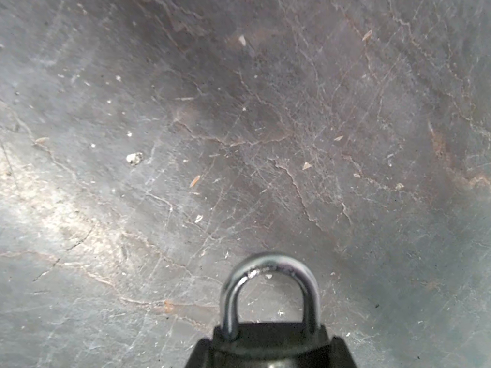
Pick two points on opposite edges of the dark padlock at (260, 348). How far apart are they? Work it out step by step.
Physical span ~ 3.1 cm
Edges: (211, 348), (328, 348)
Span in the image = 328 - 211 = 117 px
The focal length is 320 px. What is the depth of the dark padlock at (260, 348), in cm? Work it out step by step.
Depth = focal length * physical span / span in the image = 320 * 3.1 / 117 = 8.5 cm
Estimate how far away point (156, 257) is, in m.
0.171
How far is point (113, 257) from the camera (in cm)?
16.1
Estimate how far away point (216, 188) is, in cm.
17.0
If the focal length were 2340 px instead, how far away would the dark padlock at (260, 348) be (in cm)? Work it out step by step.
Depth = focal length * physical span / span in the image = 2340 * 3.1 / 117 = 62.0 cm
